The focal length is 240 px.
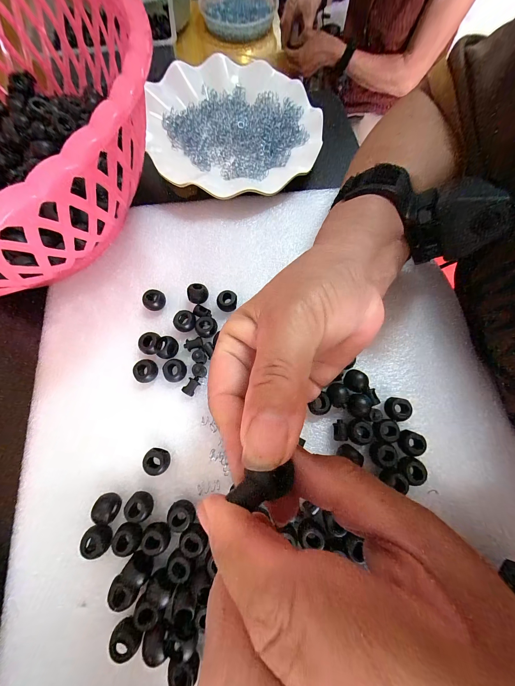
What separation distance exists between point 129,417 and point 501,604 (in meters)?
0.206

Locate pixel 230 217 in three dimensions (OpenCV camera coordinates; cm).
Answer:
(-2.7, -12.1, 23.7)

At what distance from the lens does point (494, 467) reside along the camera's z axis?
177mm

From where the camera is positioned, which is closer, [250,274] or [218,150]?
[250,274]

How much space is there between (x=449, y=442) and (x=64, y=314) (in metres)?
0.327

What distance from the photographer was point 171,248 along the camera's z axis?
0.228 metres

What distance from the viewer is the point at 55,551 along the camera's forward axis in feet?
0.540

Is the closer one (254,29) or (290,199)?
(290,199)

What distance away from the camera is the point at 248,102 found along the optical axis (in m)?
0.271

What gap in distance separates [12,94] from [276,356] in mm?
371

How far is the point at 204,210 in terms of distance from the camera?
0.782ft

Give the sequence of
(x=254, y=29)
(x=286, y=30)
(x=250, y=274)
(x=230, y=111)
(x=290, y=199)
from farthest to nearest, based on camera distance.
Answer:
(x=254, y=29)
(x=286, y=30)
(x=230, y=111)
(x=290, y=199)
(x=250, y=274)

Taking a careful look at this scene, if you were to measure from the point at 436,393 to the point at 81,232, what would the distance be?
0.282 meters

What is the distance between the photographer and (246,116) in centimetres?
26.4

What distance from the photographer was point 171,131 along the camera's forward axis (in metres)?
0.246

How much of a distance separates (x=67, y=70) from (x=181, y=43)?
853 millimetres

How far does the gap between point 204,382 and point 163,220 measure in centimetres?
16.3

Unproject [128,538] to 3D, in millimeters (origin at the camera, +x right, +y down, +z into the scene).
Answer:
(-84, 128, 159)

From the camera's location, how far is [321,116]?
25.6 centimetres

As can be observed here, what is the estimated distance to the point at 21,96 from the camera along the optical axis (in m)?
0.232

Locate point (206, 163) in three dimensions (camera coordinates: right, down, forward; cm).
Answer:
(-5.2, -18.2, 24.8)

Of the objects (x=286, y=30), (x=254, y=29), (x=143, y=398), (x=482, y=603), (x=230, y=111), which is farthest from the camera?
(x=254, y=29)

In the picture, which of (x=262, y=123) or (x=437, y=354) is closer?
(x=437, y=354)
